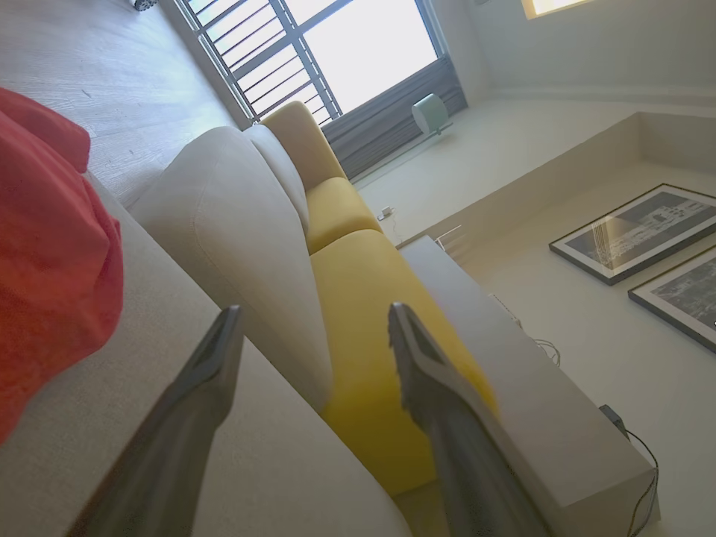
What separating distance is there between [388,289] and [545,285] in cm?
79.2

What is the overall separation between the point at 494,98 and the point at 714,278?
2.399 meters

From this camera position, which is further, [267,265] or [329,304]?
[329,304]

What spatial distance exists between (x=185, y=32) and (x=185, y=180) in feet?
9.014

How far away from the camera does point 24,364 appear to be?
163 millimetres

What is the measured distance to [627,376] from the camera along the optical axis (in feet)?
3.854

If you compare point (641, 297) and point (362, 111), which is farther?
point (362, 111)

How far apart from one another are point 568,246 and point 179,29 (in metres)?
3.123

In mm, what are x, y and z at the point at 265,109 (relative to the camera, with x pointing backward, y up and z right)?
(-3134, 1421, -819)

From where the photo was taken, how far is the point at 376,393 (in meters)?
0.892

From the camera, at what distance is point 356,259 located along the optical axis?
146.8 cm

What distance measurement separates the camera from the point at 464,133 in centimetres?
285.4

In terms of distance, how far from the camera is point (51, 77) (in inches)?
36.30

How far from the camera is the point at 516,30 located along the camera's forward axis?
2530 mm

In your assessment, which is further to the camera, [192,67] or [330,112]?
[330,112]

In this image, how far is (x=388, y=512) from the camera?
0.713 m

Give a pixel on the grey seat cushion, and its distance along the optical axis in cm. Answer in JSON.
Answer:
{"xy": [254, 476], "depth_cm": 34.4}

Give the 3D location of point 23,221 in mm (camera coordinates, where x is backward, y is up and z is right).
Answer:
(-143, 21, -150)
